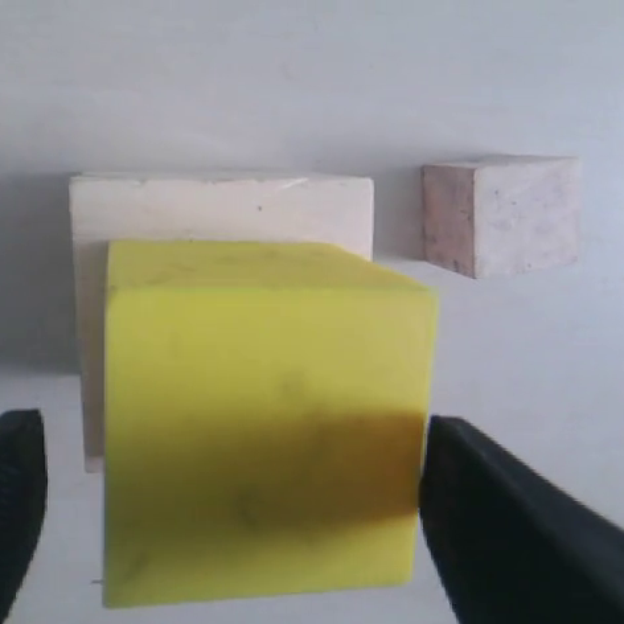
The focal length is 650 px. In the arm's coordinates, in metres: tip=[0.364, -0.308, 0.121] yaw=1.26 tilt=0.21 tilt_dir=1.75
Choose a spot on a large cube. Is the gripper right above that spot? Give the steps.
Large cube: pixel (269, 366)
Going straight down, the gripper lands at: (244, 461)
Error right in the image ≈ 0.004 m
Error up in the image ≈ 0.019 m
Image right, in the arm's axes = (cos(yaw), sin(yaw)) = (cos(1.26), sin(1.26)) = (0.306, 0.952)
Image up, in the arm's axes = (-sin(yaw), cos(yaw)) = (-0.952, 0.306)
Move = error right × image right + error up × image up = 0.004 × (0.306, 0.952) + 0.019 × (-0.952, 0.306) = (-0.017, 0.010) m
Target = tip + move = (0.364, -0.308) + (-0.017, 0.010) = (0.347, -0.298) m
Distance to move = √((-0.017)² + 0.010²) = 0.01972 m
Lined up (within 0.02 m)? 0.01972 < 0.02, so yes
